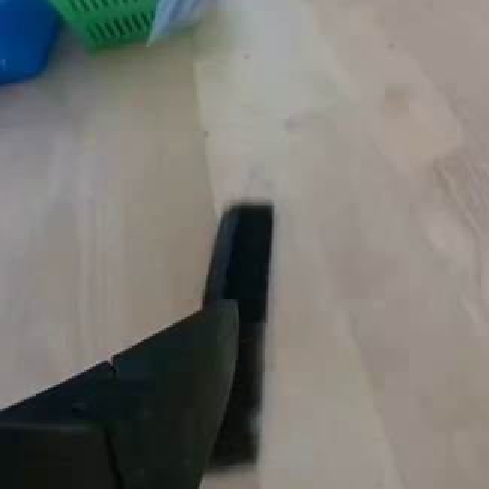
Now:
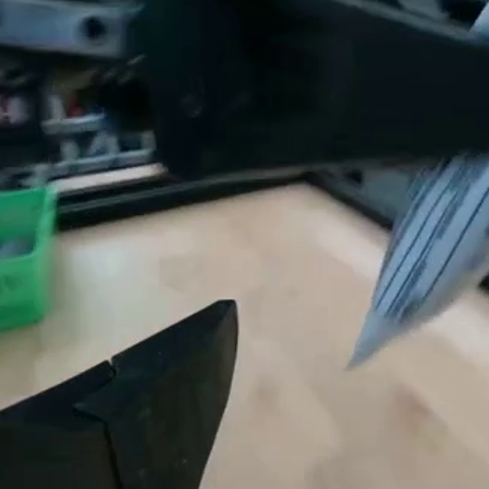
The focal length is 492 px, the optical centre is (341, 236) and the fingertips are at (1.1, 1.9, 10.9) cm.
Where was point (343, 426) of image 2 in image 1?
[471, 131]
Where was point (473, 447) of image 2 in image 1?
out of view
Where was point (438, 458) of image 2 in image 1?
out of view
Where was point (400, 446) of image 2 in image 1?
out of view
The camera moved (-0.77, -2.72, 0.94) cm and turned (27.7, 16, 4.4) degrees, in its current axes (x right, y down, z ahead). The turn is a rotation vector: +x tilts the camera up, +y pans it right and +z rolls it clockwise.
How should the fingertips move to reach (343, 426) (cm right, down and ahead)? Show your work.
Match in image 1: (471, 131)
Lens distortion: small
Corrected for the turn = (471, 131) rotated by (-27.7, -16, -4.4) degrees = (330, 370)
Disparity in y = 370 - 426 = -56 px
Pixels from centre = 370 - 236 = 134 px
Depth = (focal length * move down - pixels from centre * move ahead) / disparity = (492 * (-2.72) - 134 * 0.94) / (-56) = (-1338.24 - 125.96) / (-56) = -1464.2 / (-56) = 26.1 cm
Right of the camera = (x - centre x) * depth / focal length = (343 - 341) * 26.1 / 492 = 0.1 cm
Down from the camera = (y - centre y) * depth / focal length = (426 - 236) * 26.1 / 492 = 10.1 cm
Offset = (right, down, depth) - fingertips = (0.1, 10.1, 26.1) - (1.1, 1.9, 10.9) = (-1.0, 8.2, 15.2) cm
Between the fingers? no
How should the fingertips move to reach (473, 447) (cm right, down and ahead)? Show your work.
Match in image 1: out of view, so can't triangulate
Depth: about 24.3 cm
Right of the camera = (x - centre x) * depth / focal length = (473 - 341) * 24.3 / 492 = 6.5 cm
Down from the camera = (y - centre y) * depth / focal length = (447 - 236) * 24.3 / 492 = 10.4 cm
Offset = (right, down, depth) - fingertips = (6.5, 10.4, 24.3) - (1.1, 1.9, 10.9) = (5.4, 8.5, 13.4) cm
Between the fingers? no
